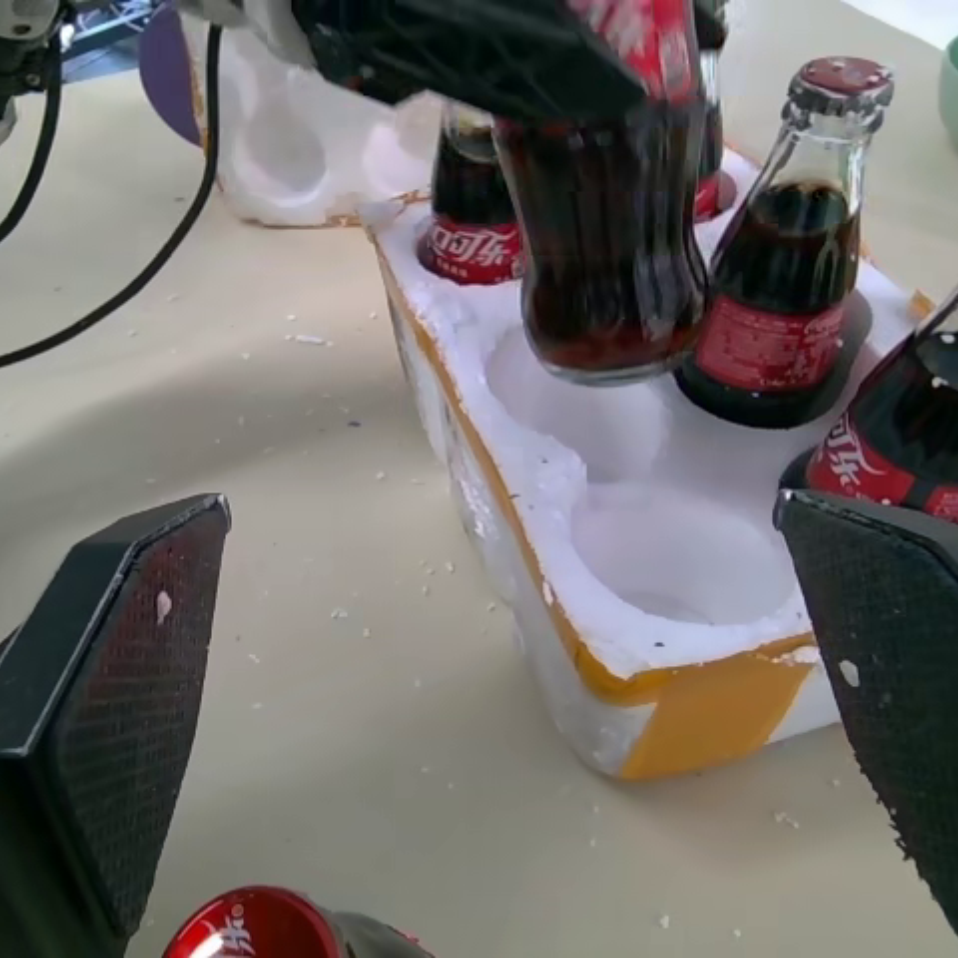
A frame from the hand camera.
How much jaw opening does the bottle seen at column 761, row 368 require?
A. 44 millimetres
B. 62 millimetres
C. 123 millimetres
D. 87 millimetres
A.
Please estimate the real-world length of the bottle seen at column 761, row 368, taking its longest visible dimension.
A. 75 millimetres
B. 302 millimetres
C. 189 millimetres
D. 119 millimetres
D.
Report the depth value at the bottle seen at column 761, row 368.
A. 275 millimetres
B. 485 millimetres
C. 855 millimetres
A.
